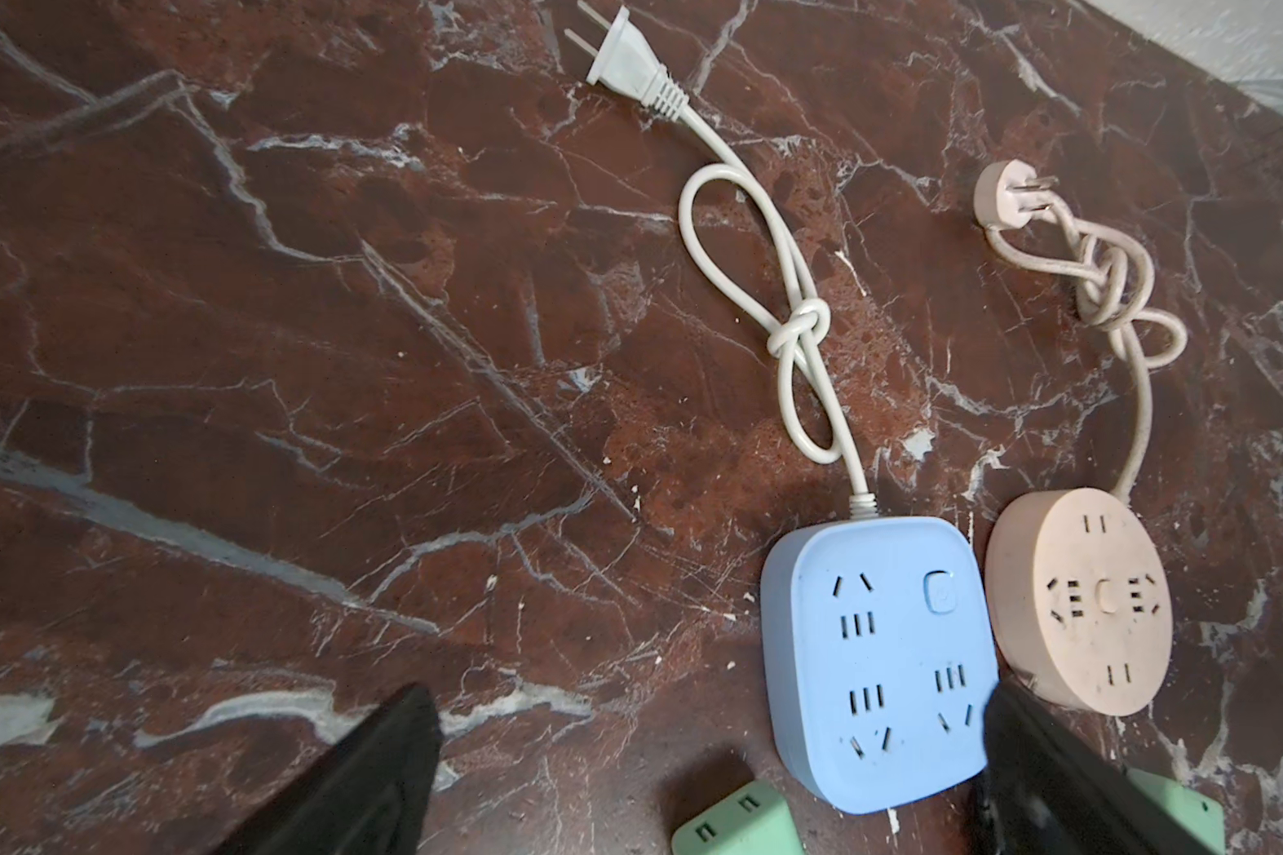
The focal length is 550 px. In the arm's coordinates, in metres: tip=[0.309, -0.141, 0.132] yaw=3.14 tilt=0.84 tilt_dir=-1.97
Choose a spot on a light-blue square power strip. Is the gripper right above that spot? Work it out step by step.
Light-blue square power strip: at (881, 659)
Going straight down, the gripper lands at: (575, 647)
Offset right in the picture ≈ 0.113 m
Offset up in the picture ≈ -0.007 m
Picture right, in the arm's axes = (cos(yaw), sin(yaw)) = (cos(3.14), sin(3.14)) = (-1.000, 0.002)
Picture up, in the arm's axes = (-sin(yaw), cos(yaw)) = (-0.002, -1.000)
Move = offset right × picture right + offset up × picture up = 0.113 × (-1.000, 0.002) + (-0.007) × (-0.002, -1.000) = (-0.113, 0.007) m
Goal = tip + move = (0.309, -0.141) + (-0.113, 0.007) = (0.196, -0.134) m
Length of the move = √((-0.113)² + 0.007²) = 0.113 m
Lined up (within 0.02 m)? 0.113 ≥ 0.02, so no
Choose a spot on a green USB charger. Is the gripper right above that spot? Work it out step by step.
Green USB charger: at (740, 846)
Going straight down, the gripper lands at: (575, 647)
Offset right in the picture ≈ 0.055 m
Offset up in the picture ≈ -0.059 m
Picture right, in the arm's axes = (cos(yaw), sin(yaw)) = (cos(3.14), sin(3.14)) = (-1.000, 0.002)
Picture up, in the arm's axes = (-sin(yaw), cos(yaw)) = (-0.002, -1.000)
Move = offset right × picture right + offset up × picture up = 0.055 × (-1.000, 0.002) + (-0.059) × (-0.002, -1.000) = (-0.055, 0.059) m
Goal = tip + move = (0.309, -0.141) + (-0.055, 0.059) = (0.254, -0.082) m
Length of the move = √((-0.055)² + 0.059²) = 0.081 m
Lined up (within 0.02 m)? 0.081 ≥ 0.02, so no
